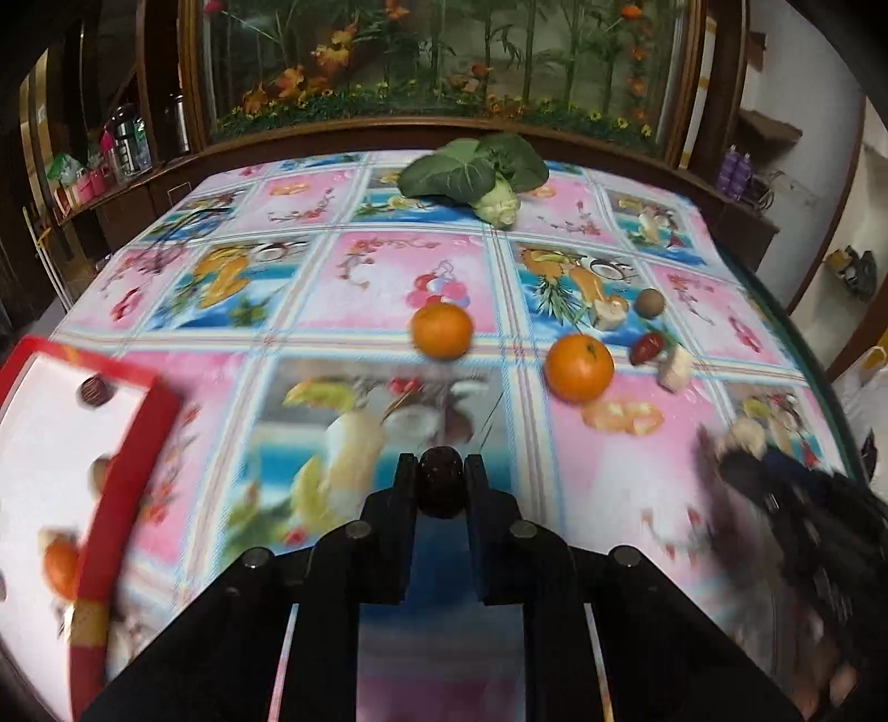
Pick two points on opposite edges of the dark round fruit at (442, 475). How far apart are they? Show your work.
Physical size ≈ 2.5 cm
Edges: (442, 446), (442, 519)
Size in pixels = 519 − 446 = 73 px
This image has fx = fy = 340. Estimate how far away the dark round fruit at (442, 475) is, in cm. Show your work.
Depth = focal length × physical size ÷ size in pixels = 340 × 2.5 ÷ 73 = 11.6 cm
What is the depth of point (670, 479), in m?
0.139
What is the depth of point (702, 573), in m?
0.105
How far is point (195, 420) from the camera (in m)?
0.149
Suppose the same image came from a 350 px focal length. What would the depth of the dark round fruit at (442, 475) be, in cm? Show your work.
Depth = focal length × physical size ÷ size in pixels = 350 × 2.5 ÷ 73 = 12.0 cm
